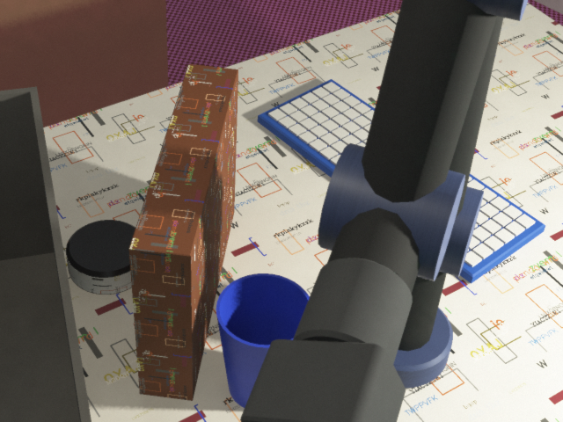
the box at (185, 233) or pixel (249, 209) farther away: Pixel (249, 209)
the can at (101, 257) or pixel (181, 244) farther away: The can at (101, 257)
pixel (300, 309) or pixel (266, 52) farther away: Pixel (266, 52)
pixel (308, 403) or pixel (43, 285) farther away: Pixel (43, 285)
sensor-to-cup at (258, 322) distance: 0.951 m
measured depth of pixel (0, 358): 0.969 m
